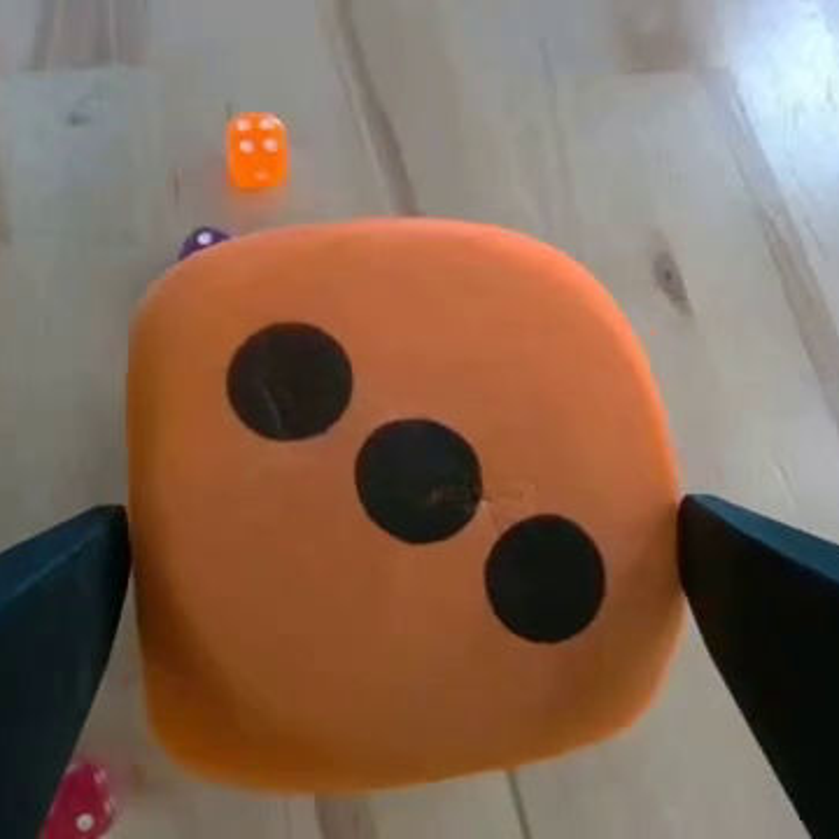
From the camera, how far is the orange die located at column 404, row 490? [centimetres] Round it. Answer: 10 centimetres.
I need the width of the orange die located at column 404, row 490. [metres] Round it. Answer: roughly 0.08 metres
